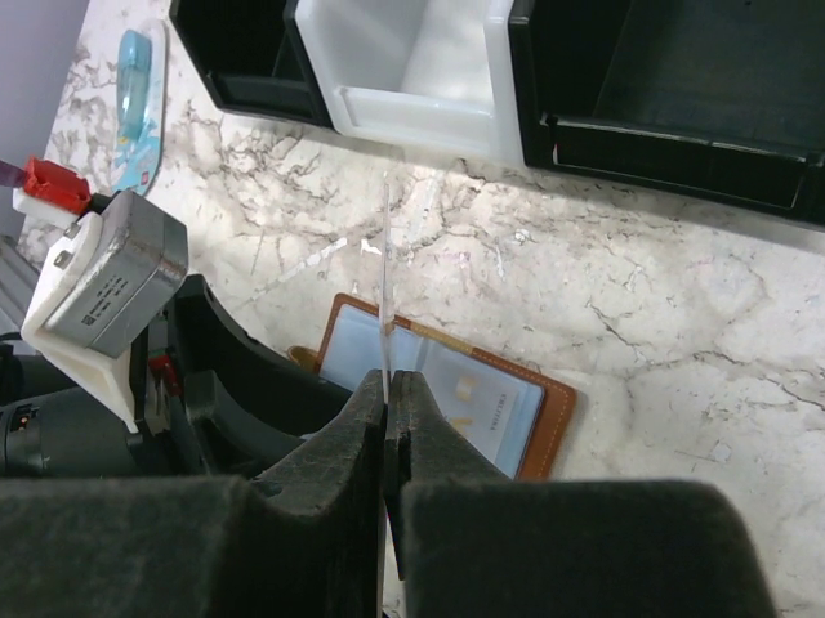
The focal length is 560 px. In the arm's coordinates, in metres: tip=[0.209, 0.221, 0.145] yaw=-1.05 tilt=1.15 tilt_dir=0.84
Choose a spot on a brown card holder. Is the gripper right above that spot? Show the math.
Brown card holder: pixel (558, 402)
Where the gripper would land: (562, 391)
Gap right in the picture ≈ -0.002 m
Gap up in the picture ≈ -0.004 m
Picture right, in the arm's axes = (cos(yaw), sin(yaw)) = (cos(-1.05), sin(-1.05)) = (0.498, -0.867)
Picture up, in the arm's axes = (-sin(yaw), cos(yaw)) = (0.867, 0.498)
Move = gap right * picture right + gap up * picture up = -0.002 * (0.498, -0.867) + (-0.004) * (0.867, 0.498) = (-0.004, 0.000) m
Target = tip + move = (0.209, 0.221) + (-0.004, 0.000) = (0.205, 0.221) m
Length of the move = sqrt((-0.004)^2 + 0.000^2) = 0.004 m
Lined up (within 0.02 m)? 0.004 < 0.02, so yes
